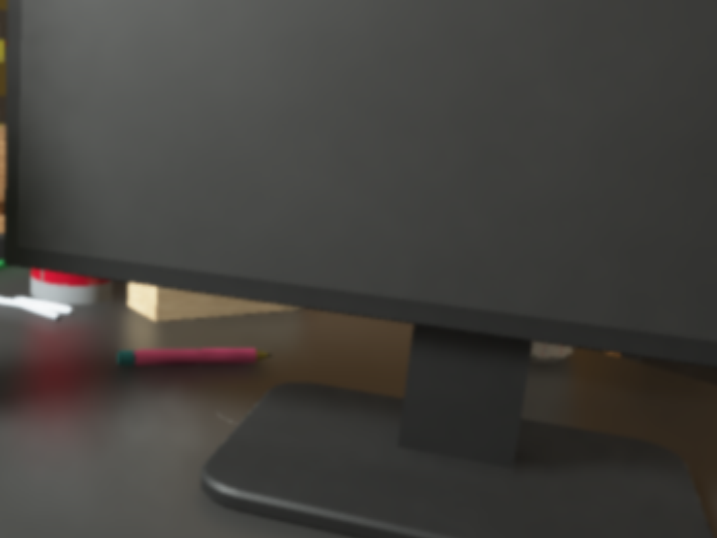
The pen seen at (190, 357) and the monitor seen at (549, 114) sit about 0.28 metres from each other.
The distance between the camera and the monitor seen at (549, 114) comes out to 0.45 metres.
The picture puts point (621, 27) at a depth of 0.44 metres.
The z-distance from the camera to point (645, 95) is 0.44 metres.
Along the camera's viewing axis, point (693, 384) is 0.71 metres out.
